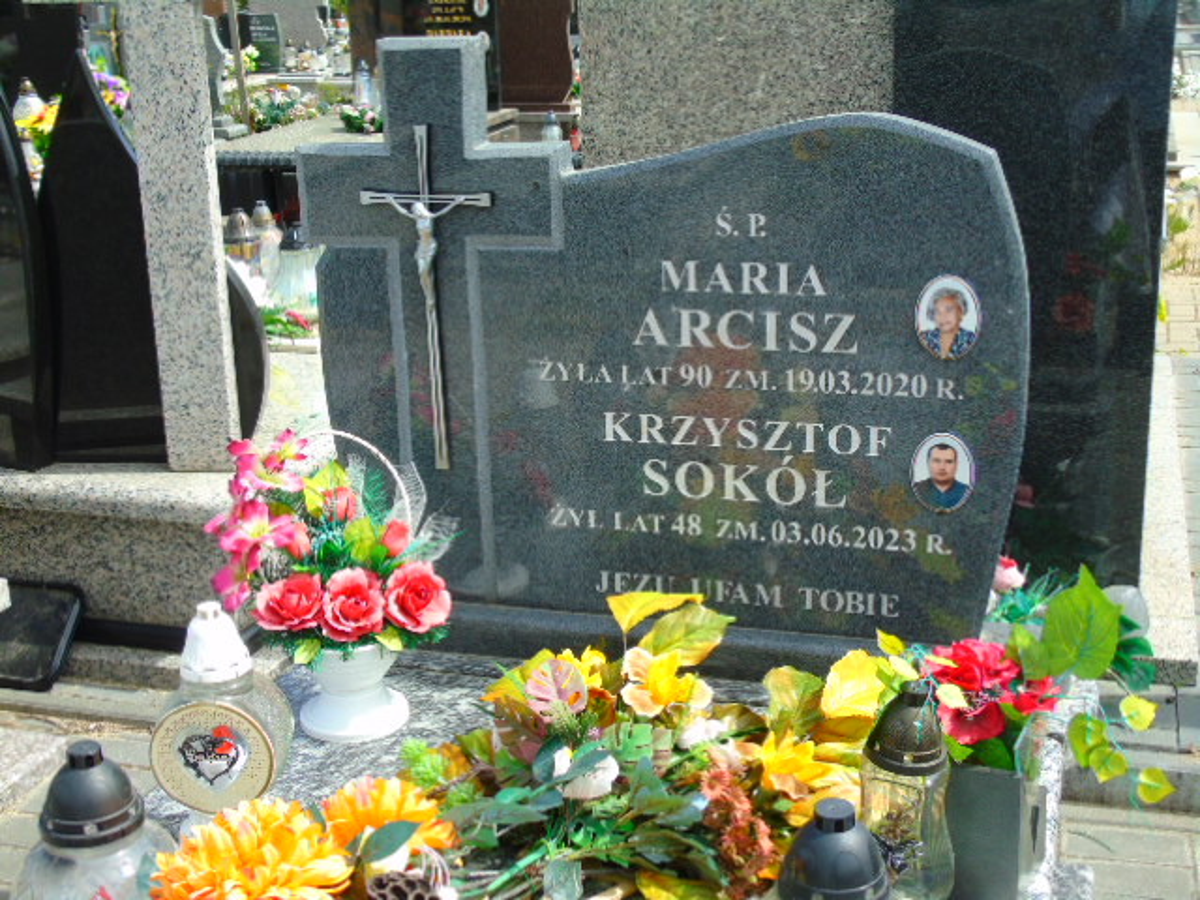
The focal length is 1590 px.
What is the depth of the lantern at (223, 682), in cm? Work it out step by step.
Opposite edges: (202, 601), (202, 822)
True size ≈ 24.4 cm
Apparent size = 822 - 601 = 221 px
Distance = focal length · true size / apparent size = 1590 · 24.4 / 221 = 175.5 cm
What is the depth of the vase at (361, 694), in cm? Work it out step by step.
Opposite edges: (300, 709), (410, 709)
True size ≈ 14.2 cm
Apparent size = 410 - 300 = 110 px
Distance = focal length · true size / apparent size = 1590 · 14.2 / 110 = 205.3 cm
